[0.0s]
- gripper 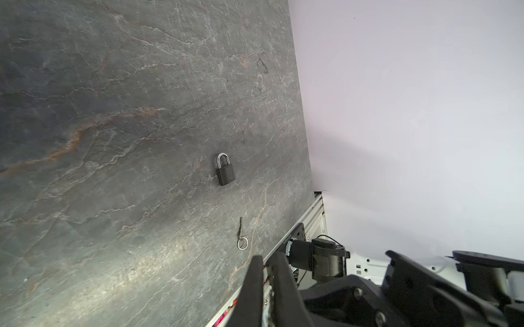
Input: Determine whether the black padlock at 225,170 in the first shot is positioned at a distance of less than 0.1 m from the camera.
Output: No
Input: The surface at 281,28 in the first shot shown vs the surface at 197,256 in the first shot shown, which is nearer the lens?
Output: surface at 197,256 in the first shot shown
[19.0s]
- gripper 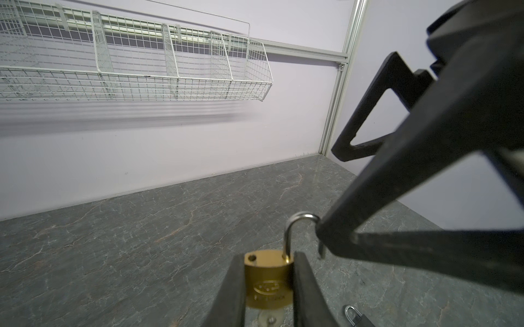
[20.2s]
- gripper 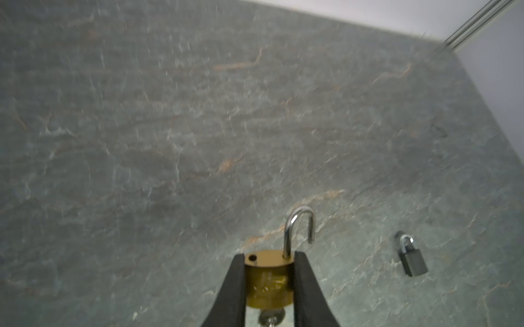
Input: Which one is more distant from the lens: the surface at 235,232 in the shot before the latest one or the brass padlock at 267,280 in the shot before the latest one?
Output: surface at 235,232 in the shot before the latest one
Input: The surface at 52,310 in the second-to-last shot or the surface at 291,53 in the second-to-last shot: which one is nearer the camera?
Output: surface at 52,310 in the second-to-last shot
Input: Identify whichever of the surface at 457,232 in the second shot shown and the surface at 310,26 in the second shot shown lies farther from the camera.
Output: surface at 310,26 in the second shot shown
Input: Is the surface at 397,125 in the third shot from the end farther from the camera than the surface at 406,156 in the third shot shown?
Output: Yes
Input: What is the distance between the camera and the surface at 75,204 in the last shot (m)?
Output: 0.203
